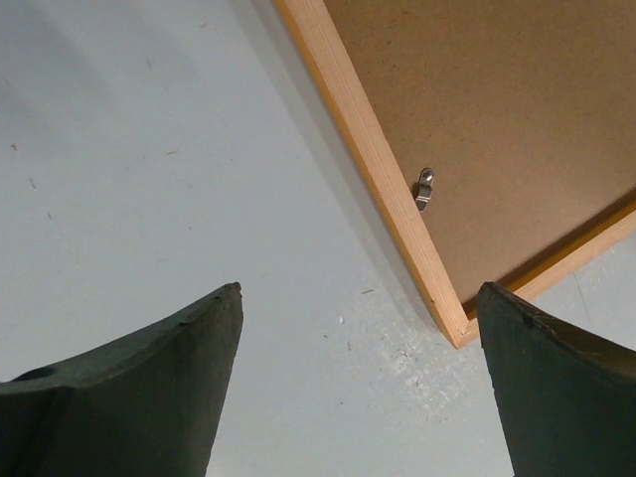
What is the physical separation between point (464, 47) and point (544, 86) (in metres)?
0.055

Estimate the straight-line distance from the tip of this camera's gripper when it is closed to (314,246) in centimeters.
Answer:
8.6

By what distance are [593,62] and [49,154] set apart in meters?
0.275

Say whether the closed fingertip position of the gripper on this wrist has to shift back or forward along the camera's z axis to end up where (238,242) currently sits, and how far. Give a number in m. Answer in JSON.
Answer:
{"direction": "forward", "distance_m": 0.073}

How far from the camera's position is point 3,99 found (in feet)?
0.590

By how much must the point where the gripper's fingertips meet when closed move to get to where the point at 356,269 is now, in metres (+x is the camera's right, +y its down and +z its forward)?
(0.008, -0.001, 0.094)

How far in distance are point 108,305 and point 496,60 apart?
0.228m

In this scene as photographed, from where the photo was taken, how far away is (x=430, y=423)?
0.989ft

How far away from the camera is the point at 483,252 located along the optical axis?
9.80 inches

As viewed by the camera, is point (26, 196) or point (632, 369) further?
point (26, 196)

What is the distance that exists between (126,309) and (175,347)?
135 millimetres

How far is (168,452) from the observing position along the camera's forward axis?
97mm

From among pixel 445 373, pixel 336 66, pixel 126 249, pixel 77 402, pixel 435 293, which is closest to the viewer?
pixel 77 402

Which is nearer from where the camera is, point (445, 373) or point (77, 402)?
point (77, 402)

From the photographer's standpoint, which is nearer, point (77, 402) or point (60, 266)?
point (77, 402)

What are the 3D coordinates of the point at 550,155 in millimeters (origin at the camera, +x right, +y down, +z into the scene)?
(136, -49, 237)

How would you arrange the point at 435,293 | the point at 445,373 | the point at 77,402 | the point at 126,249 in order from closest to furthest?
the point at 77,402, the point at 126,249, the point at 435,293, the point at 445,373

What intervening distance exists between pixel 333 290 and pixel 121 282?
10.7 centimetres

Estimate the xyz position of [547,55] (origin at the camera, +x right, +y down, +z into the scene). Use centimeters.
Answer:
(12.2, -9.8, 21.5)

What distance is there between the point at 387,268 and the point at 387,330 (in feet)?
0.139

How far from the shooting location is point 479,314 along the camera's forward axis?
143 mm

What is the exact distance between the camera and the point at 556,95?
0.736 feet

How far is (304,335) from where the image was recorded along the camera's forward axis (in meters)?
0.249

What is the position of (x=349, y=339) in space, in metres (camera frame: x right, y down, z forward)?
(0.019, 0.061, 0.258)

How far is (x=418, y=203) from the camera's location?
22.7 cm

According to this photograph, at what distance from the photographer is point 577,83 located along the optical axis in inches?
8.85

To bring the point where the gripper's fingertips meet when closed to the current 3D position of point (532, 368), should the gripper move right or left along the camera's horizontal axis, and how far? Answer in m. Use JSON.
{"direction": "right", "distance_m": 0.037}
